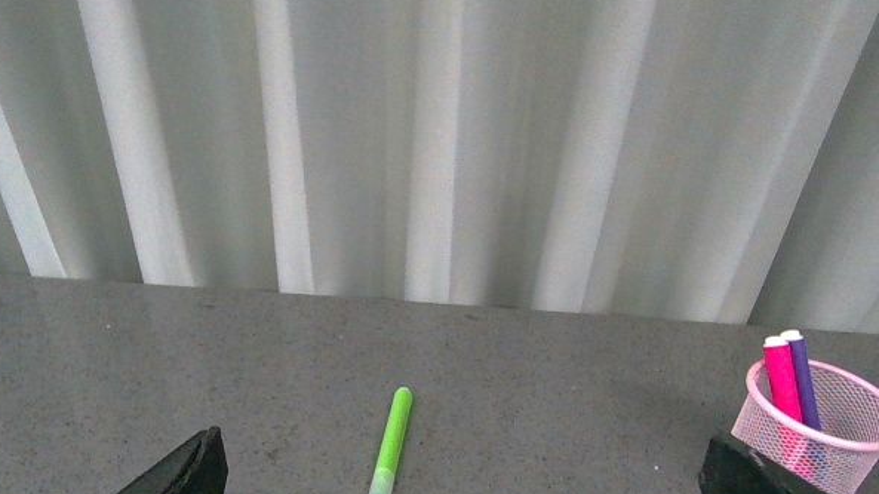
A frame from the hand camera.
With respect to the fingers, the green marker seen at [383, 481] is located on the left.
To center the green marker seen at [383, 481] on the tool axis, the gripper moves 0.024 m left and 0.234 m down.
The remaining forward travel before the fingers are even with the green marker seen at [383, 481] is 0.234 m.
